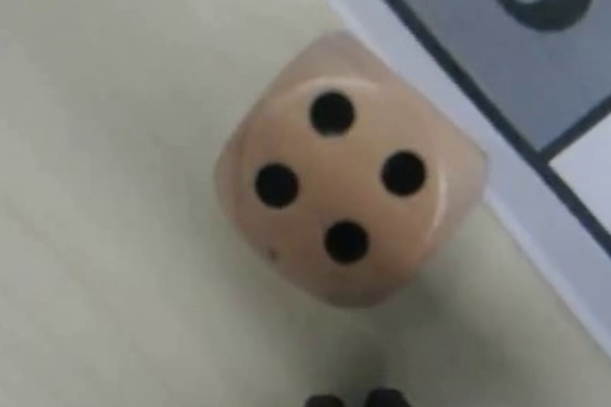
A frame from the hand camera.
From this photo, how wide is the die? Measure in centimetres.
Answer:
around 3.0 centimeters
